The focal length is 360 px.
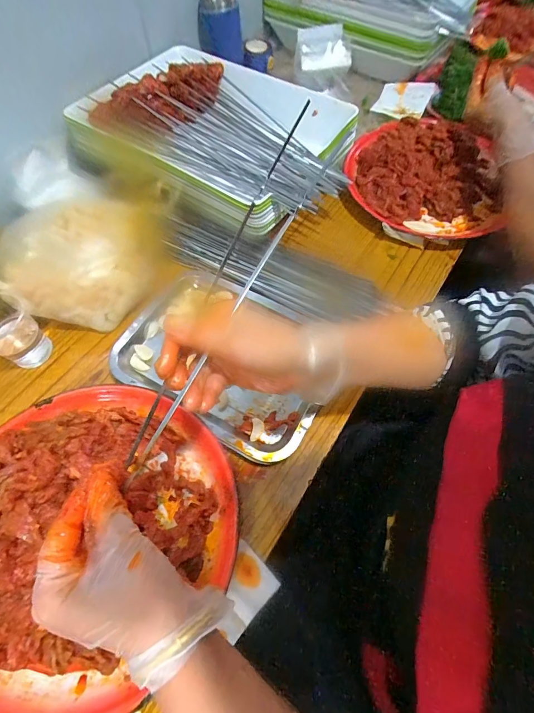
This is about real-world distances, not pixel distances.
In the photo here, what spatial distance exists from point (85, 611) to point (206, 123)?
666 mm

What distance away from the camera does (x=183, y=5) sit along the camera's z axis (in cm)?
64.7

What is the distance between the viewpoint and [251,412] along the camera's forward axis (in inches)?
16.81

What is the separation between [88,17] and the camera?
2.036 feet

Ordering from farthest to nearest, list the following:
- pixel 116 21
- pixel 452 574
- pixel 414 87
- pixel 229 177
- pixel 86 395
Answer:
pixel 414 87 → pixel 116 21 → pixel 229 177 → pixel 86 395 → pixel 452 574

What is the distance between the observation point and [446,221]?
0.592 meters

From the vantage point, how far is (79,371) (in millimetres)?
464

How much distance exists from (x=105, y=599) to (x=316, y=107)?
0.665 metres

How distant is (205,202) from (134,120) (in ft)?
0.595

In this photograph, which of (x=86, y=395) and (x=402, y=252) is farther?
(x=402, y=252)

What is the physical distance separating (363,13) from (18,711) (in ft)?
3.571

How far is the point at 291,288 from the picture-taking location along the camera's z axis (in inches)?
20.80

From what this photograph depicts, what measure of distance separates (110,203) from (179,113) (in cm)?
21.2

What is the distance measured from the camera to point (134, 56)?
25.59 inches

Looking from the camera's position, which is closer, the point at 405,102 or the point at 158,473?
the point at 158,473

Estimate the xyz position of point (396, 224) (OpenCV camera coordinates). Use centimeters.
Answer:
(20.9, -21.2, 58.7)

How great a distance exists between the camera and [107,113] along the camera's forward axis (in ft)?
1.751

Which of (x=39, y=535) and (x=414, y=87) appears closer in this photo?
(x=39, y=535)

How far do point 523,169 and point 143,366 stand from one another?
0.598 m

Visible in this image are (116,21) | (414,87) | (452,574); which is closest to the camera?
(452,574)

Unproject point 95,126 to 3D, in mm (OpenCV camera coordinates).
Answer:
(-258, -345, 547)

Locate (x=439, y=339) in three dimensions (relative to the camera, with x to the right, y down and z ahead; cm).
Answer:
(15.6, -1.5, 33.0)

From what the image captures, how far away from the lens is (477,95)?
1.816ft
